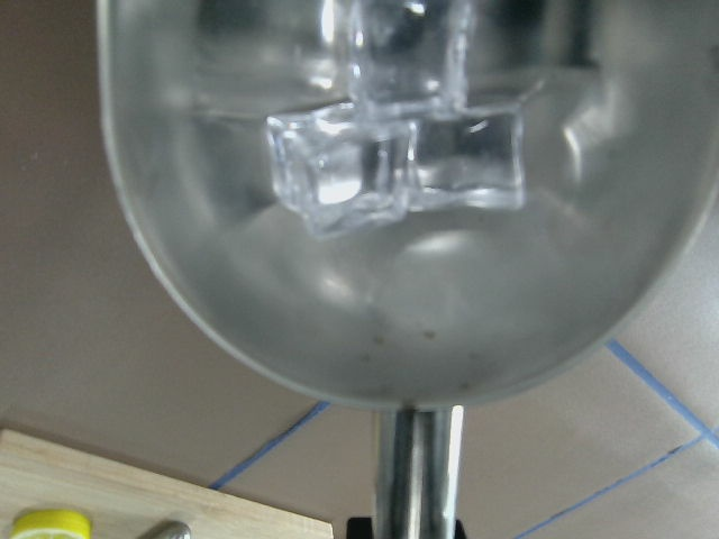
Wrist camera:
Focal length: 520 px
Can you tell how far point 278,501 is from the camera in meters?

0.500

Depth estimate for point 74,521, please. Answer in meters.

0.420

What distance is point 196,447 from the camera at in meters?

0.425

